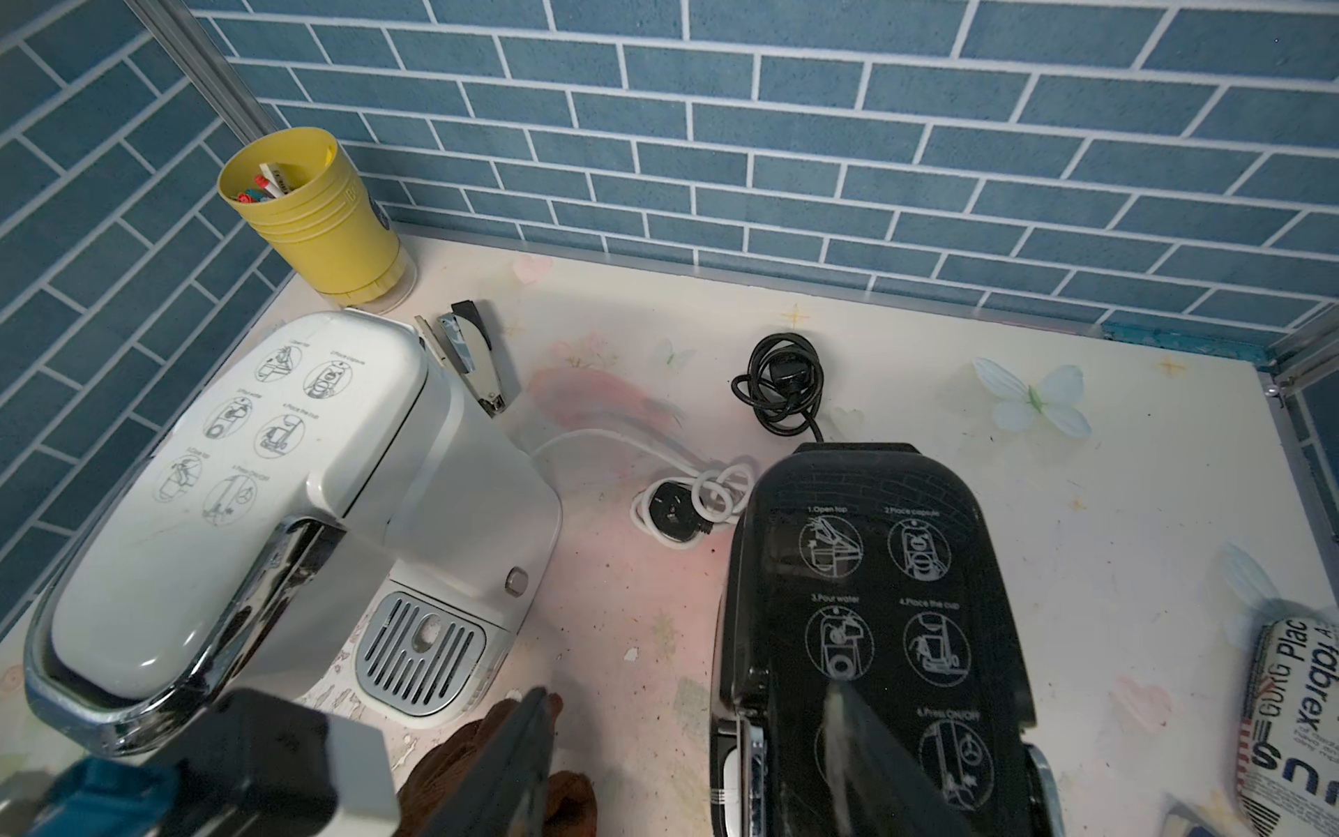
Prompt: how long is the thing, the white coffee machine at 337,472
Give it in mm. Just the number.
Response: 256

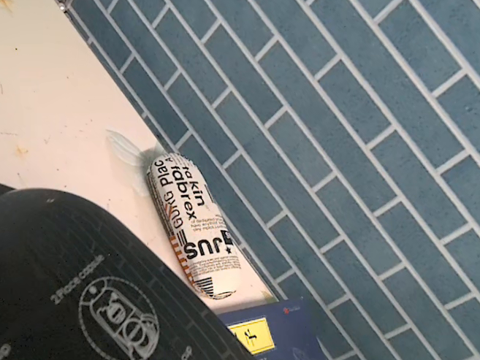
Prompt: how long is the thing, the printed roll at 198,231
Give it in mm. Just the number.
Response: 155

